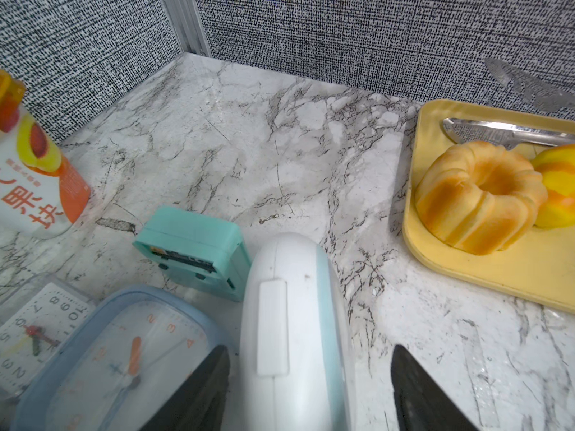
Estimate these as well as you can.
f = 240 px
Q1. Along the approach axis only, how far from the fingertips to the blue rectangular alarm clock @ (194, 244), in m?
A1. Roughly 0.056m.

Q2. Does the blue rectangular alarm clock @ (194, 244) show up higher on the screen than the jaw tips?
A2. Yes.

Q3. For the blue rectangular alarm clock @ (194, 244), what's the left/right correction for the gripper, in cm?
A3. 6.3cm left, roughly.

